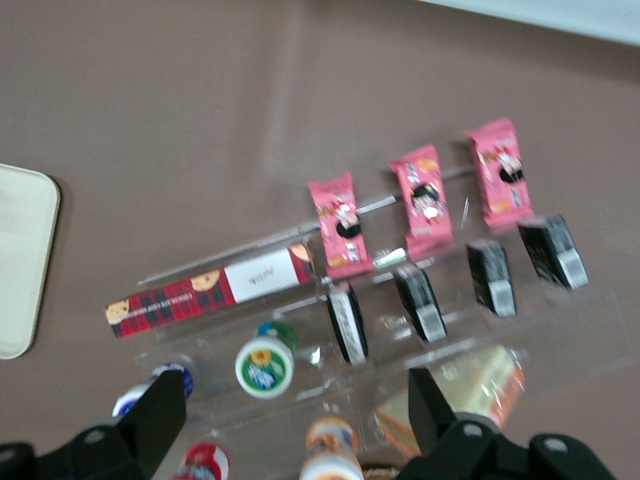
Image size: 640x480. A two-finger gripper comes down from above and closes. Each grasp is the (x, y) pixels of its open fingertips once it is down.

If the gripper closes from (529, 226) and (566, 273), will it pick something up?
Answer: No

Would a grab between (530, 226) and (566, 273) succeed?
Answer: No

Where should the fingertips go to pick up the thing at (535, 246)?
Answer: [[520, 261], [576, 238]]

